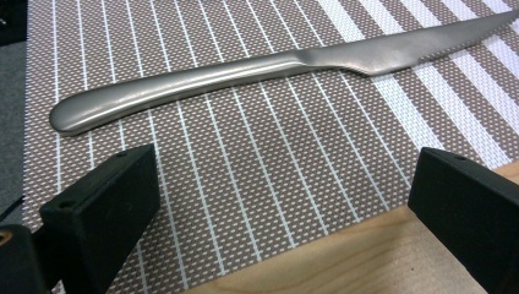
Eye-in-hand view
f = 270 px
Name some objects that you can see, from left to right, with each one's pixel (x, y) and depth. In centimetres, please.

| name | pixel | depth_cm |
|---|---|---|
| silver metal knife | [82, 112] | 10.8 |
| gray striped placemat | [251, 174] | 10.4 |

